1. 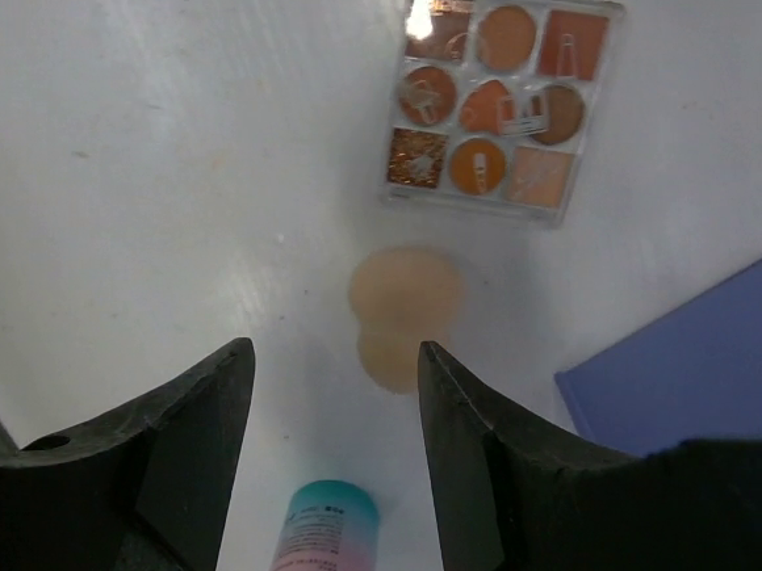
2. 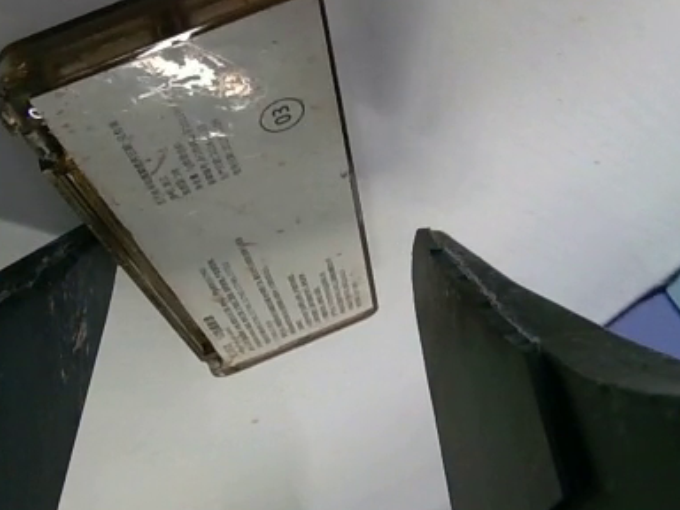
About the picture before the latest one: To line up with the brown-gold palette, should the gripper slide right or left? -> Right
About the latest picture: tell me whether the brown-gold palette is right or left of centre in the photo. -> Left
